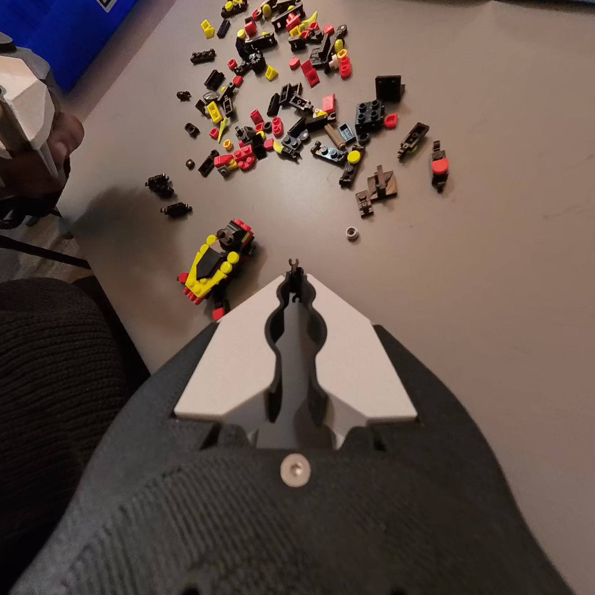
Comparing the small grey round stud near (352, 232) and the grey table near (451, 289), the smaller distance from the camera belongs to the grey table.
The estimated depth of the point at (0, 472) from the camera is 131 millimeters.
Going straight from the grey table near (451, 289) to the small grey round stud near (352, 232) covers 65 millimeters.
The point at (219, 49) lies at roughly 248 millimeters from the camera.
